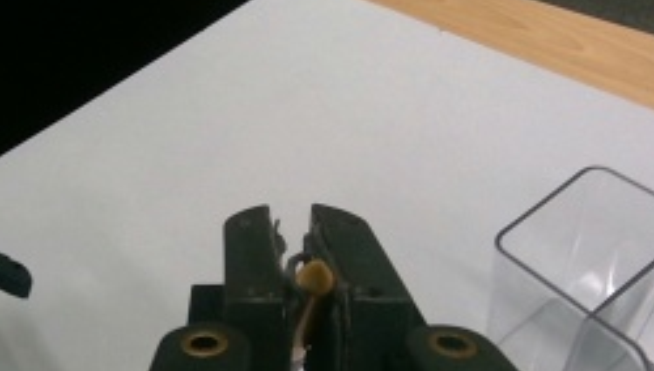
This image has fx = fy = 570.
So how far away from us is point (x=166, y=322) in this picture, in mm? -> Approximately 348 mm.
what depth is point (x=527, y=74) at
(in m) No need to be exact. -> Depth: 0.46 m.
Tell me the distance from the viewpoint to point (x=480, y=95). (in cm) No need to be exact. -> Maybe 45 cm.
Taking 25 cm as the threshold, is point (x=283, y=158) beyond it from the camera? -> yes
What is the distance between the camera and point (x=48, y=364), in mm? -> It's 337 mm away.
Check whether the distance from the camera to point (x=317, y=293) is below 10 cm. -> yes
